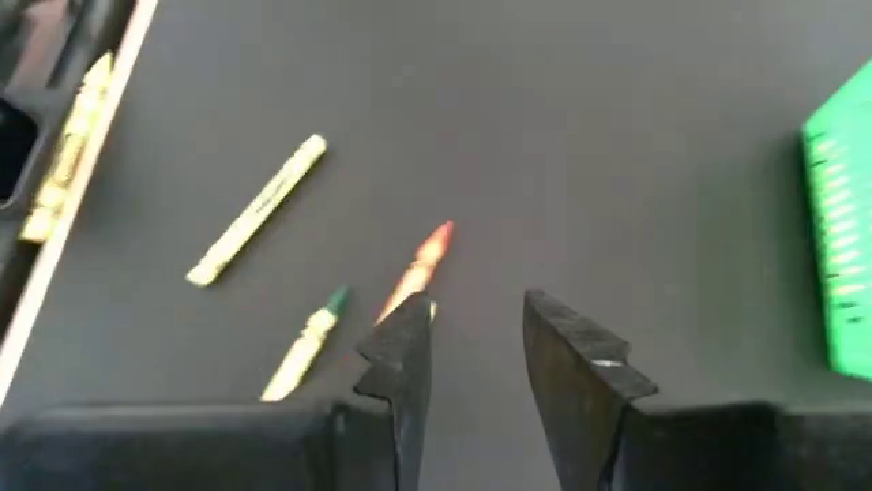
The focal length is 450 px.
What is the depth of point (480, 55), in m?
0.227
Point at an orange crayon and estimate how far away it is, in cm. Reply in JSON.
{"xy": [433, 247], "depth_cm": 18.9}
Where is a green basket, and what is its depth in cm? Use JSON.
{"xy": [837, 131], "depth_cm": 20.3}
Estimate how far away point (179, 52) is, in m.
0.214
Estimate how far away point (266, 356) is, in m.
0.179
